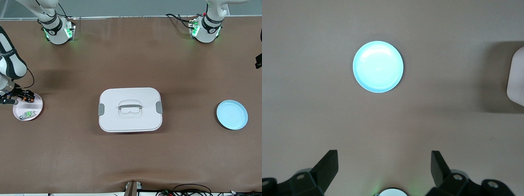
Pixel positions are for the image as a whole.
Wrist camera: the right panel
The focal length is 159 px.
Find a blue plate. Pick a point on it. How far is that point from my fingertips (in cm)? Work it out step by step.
Where the fingertips would meet: pixel (384, 159), depth ≈ 16.4 cm
Blue plate: pixel (378, 67), depth ≈ 58.4 cm
Forward = object depth - fingertip depth = 58.4 - 16.4 = 42.0 cm
Right of the fingertips ≈ -4.6 cm
Down from the fingertips ≈ -18.2 cm
Total distance = sqrt(forward^2 + right^2 + down^2) = sqrt(42.0^2 + (-4.6)^2 + (-18.2)^2) = 46.0 cm
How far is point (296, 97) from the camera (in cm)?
64.4
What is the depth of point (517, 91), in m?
0.495
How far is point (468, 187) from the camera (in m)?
0.099
